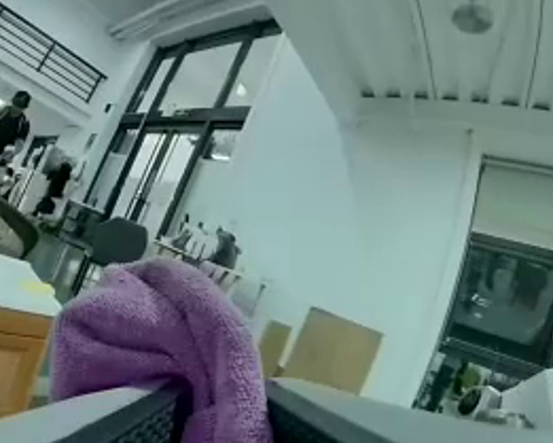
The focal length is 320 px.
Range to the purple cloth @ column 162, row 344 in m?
0.10 m
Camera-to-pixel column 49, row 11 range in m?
4.32 m
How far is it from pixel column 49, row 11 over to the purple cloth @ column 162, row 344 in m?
7.04 m
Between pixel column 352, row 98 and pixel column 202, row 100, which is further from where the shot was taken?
pixel column 202, row 100
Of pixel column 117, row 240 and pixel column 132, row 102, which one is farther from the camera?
pixel column 132, row 102
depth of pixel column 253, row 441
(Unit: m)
0.09 m
